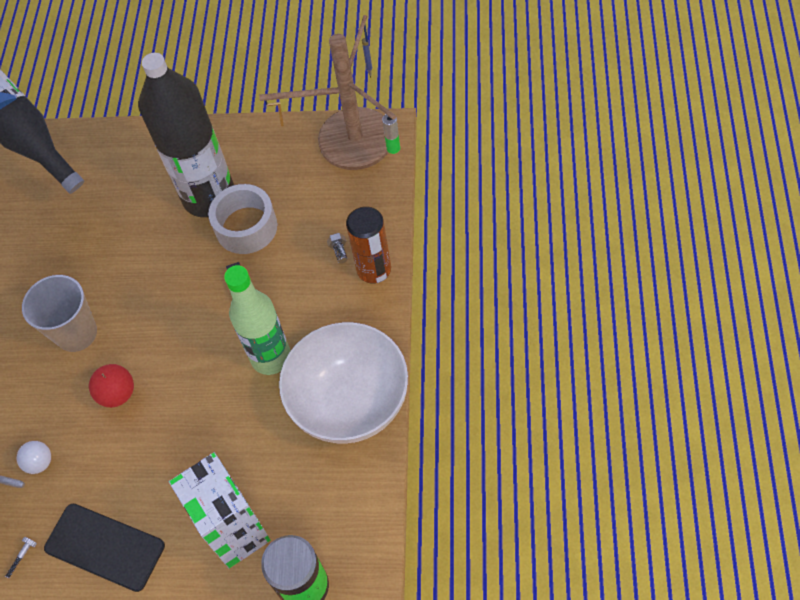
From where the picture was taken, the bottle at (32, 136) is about 5 feet away.
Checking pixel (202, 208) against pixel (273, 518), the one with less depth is pixel (273, 518).
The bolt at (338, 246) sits 5 feet from the camera.
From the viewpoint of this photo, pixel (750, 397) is 7 feet away.
